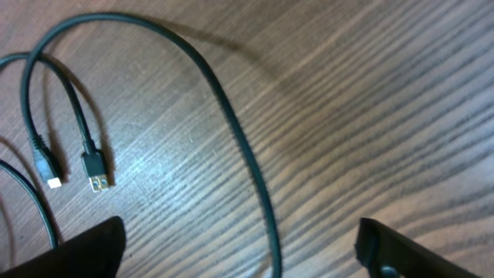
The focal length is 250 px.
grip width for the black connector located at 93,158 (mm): 15
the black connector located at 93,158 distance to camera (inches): 7.4
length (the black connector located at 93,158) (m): 0.030
